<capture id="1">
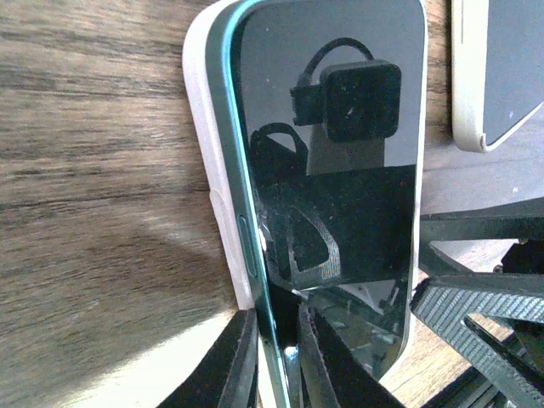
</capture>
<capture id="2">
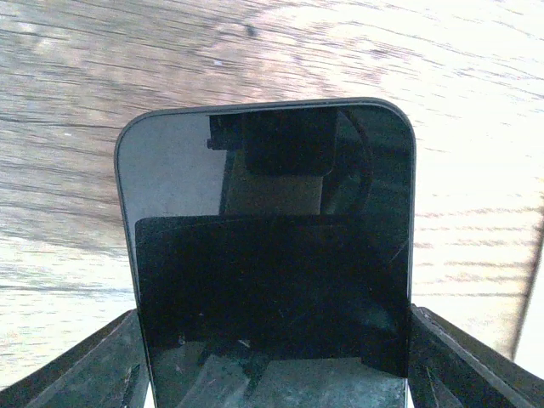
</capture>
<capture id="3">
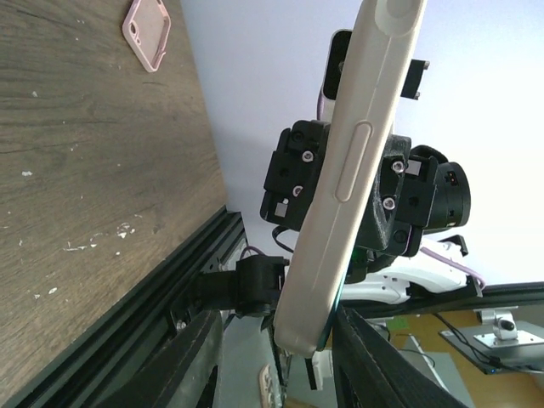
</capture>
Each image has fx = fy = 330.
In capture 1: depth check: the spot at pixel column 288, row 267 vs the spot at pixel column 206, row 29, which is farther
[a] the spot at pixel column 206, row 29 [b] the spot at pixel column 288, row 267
b
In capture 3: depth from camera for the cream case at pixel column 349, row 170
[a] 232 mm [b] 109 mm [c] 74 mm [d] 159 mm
c
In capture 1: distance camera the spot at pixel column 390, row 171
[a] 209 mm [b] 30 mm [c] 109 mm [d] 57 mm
c
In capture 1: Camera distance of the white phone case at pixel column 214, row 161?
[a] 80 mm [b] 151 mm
a
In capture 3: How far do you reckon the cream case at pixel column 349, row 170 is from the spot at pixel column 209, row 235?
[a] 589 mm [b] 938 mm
a
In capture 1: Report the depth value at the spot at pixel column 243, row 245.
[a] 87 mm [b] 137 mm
a
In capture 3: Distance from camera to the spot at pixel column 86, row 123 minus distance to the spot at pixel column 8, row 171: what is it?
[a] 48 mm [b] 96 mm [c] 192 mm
b
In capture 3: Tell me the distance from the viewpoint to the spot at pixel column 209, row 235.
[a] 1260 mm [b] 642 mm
b
